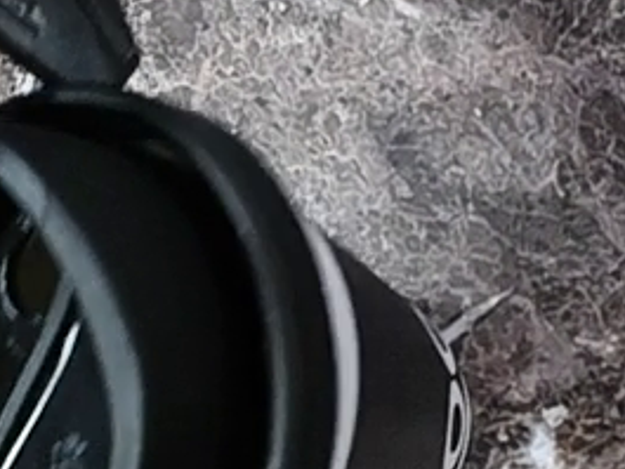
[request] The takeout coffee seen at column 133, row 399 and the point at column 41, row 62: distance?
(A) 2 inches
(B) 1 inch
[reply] A
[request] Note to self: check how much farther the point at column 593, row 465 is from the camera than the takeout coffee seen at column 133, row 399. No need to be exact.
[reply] 4 inches.
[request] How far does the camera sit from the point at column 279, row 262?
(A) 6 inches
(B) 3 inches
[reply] B
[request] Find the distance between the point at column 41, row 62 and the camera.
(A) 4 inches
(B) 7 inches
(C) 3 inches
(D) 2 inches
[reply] A
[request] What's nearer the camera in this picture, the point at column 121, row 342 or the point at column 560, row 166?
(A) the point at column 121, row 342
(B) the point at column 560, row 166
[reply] A
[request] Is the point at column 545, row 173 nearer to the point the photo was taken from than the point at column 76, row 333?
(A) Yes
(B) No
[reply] B
